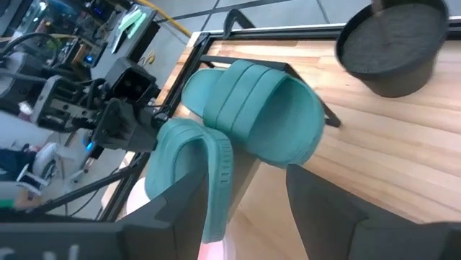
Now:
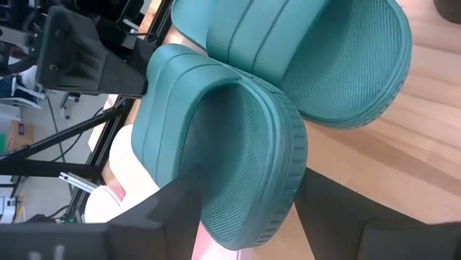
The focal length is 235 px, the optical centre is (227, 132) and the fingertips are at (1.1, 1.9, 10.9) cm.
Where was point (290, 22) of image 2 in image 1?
[252, 104]
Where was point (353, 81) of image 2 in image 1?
[292, 136]
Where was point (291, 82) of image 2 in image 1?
[256, 140]
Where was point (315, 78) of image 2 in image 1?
[270, 137]
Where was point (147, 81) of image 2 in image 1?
[157, 141]
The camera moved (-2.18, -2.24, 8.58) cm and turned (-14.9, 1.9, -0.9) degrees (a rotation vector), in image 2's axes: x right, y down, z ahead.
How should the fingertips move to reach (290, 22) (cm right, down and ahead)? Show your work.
Match in image 1: (252, 104)
Lens distortion: small
Corrected for the turn = (252, 104) rotated by (14.9, -1.9, 0.9) degrees = (247, 39)
Shift in x = 247 - 290 = -43 px
Pixels from centre = 247 - 227 = 20 px
Depth = (focal length · move right - pixels from centre · move ahead) / shift = (235 · (-2.18) - 20 · 8.58) / (-43) = (-512.3 - 171.6) / (-43) = -683.9 / (-43) = 15.9 cm
Right of the camera = (x - centre x) · depth / focal length = (290 - 227) · 15.9 / 235 = 4.3 cm
Down from the camera = (y - centre y) · depth / focal length = (22 - 132) · 15.9 / 235 = -7.4 cm
Offset = (right, down, depth) - fingertips = (4.3, -7.4, 15.9) - (1.1, 1.9, 10.9) = (3.2, -9.3, 5.0) cm
Is that point where the fingertips would close? no
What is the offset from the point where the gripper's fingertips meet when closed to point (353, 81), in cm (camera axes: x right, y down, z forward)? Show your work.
Match in image 1: (292, 136)
Lens distortion: small
Corrected for the turn = (292, 136) rotated by (14.9, -1.9, 0.9) degrees = (286, 75)
Shift in x = 286 - 353 = -67 px
Pixels from centre = 286 - 227 = 59 px
Depth = (focal length · move right - pixels from centre · move ahead) / shift = (235 · (-2.18) - 59 · 8.58) / (-67) = (-512.3 - 506.22) / (-67) = -1018.52 / (-67) = 15.2 cm
Right of the camera = (x - centre x) · depth / focal length = (353 - 227) · 15.2 / 235 = 8.1 cm
Down from the camera = (y - centre y) · depth / focal length = (81 - 132) · 15.2 / 235 = -3.3 cm
Offset = (right, down, depth) - fingertips = (8.1, -3.3, 15.2) - (1.1, 1.9, 10.9) = (7.0, -5.2, 4.3) cm
Is that point where the fingertips would close? no
